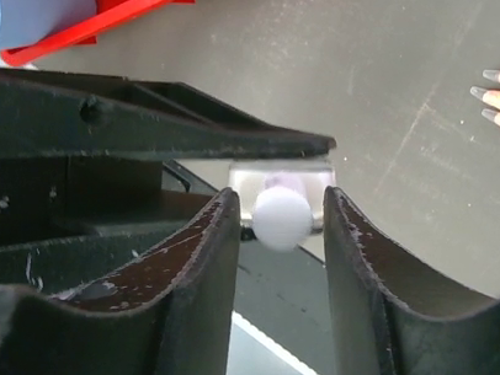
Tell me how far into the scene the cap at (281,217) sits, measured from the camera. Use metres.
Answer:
0.145
